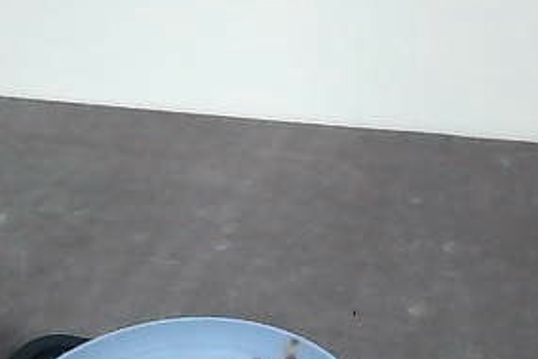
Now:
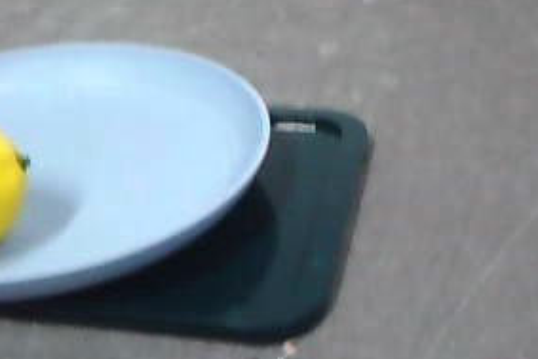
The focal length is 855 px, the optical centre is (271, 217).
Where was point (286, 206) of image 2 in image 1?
out of view
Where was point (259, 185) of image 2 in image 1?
out of view
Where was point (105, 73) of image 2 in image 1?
[228, 348]
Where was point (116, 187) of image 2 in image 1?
out of view
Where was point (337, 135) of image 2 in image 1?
out of view
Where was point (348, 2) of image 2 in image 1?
[431, 252]
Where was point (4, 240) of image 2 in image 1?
out of view
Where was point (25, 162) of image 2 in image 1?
out of view
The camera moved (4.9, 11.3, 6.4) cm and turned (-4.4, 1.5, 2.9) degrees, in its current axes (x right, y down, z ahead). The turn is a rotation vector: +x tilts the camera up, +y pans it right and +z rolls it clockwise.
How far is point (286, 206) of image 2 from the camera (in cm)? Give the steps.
Match in image 1: out of view, so can't triangulate
Depth ≈ 36.8 cm
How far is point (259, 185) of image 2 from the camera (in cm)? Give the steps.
Match in image 1: out of view, so can't triangulate
Depth ≈ 38.2 cm
